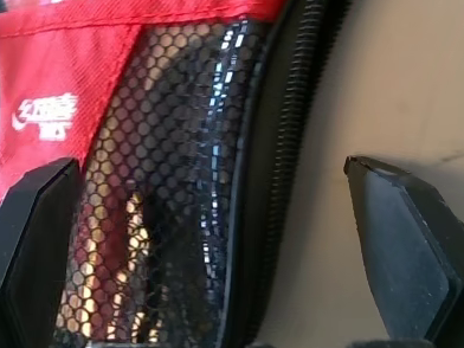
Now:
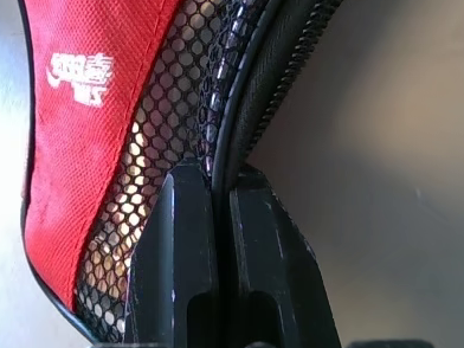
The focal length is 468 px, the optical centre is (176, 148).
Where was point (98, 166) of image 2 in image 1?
hidden
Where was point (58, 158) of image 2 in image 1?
hidden
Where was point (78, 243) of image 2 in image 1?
hidden
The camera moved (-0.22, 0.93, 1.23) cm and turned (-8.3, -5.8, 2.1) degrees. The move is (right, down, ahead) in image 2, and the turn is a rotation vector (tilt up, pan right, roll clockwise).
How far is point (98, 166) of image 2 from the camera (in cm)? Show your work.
In image 1: hidden, so can't triangulate
Estimated depth ≈ 13.8 cm
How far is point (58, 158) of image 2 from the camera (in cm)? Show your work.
In image 1: hidden, so can't triangulate
Estimated depth ≈ 15.1 cm
